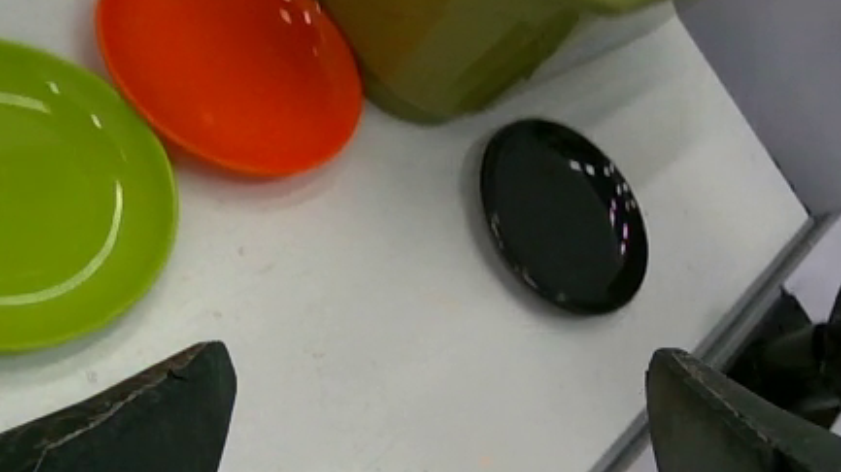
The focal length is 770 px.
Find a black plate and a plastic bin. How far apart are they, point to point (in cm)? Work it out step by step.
Black plate: at (566, 226), depth ≈ 54.4 cm
Plastic bin: at (449, 6), depth ≈ 40.3 cm
Offset in the image plane ≈ 13.4 cm
Depth offset = 54.4 - 40.3 = 14.1 cm
Straight-line distance = sqrt(offset in the image plane^2 + depth offset^2) = sqrt(13.4^2 + 14.1^2) = 19.5 cm
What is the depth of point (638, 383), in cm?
53.5
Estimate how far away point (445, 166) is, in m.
0.51
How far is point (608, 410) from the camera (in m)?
0.51
